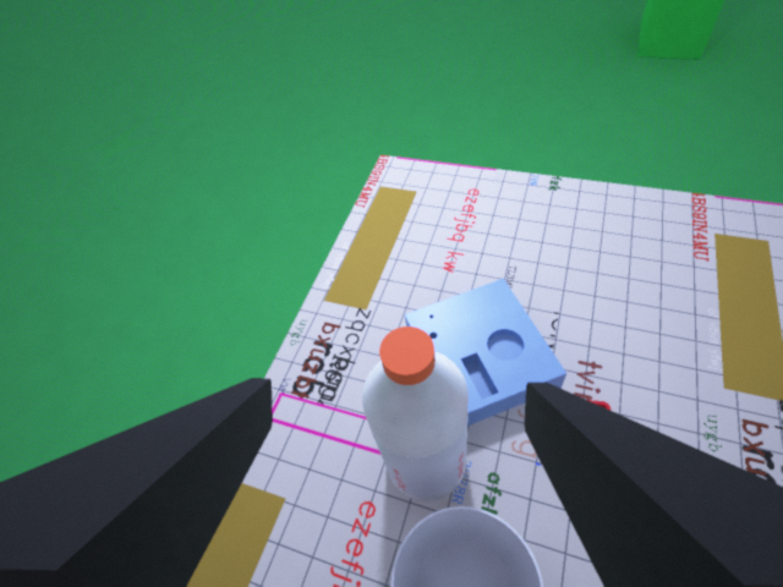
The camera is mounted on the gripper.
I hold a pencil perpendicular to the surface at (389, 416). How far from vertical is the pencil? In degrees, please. 61°.
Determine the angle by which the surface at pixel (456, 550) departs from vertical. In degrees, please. 90°.
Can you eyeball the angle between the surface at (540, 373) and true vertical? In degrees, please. 90°.
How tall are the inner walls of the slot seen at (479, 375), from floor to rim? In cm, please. 1.5 cm.
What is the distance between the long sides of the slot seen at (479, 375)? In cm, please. 1.6 cm.
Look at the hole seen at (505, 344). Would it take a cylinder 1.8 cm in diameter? Yes.
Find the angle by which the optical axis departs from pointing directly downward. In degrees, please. 37°.
